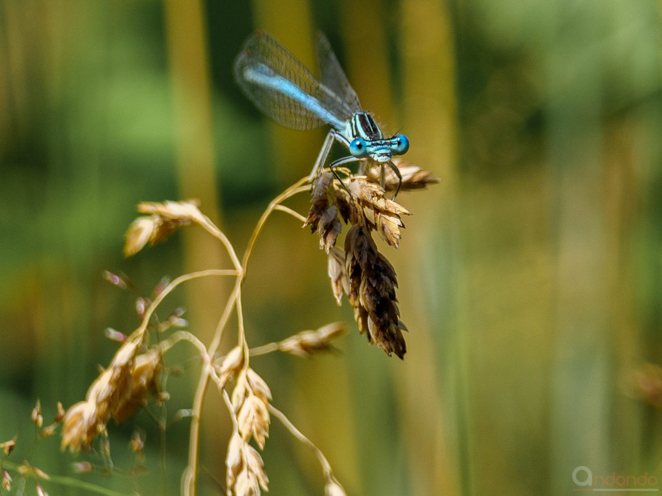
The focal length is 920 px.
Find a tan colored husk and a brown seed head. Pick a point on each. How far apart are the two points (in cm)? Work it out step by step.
Tan colored husk: at (111, 395), depth ≈ 7.3 cm
Brown seed head: at (374, 292), depth ≈ 6.6 cm
Gap in the image plane ≈ 2.2 cm
Depth gap = 7.3 - 6.6 = 0.7 cm
Total distance = sqrt(gap in the image plane^2 + depth gap^2) = sqrt(2.2^2 + 0.7^2) = 2.3 cm
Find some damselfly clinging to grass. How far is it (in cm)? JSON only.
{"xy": [315, 103], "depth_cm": 8.3}
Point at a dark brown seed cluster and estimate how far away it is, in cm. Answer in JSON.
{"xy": [362, 247], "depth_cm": 6.8}
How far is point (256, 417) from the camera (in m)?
0.067
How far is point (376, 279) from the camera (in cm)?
6.6
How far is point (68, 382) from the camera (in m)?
0.100
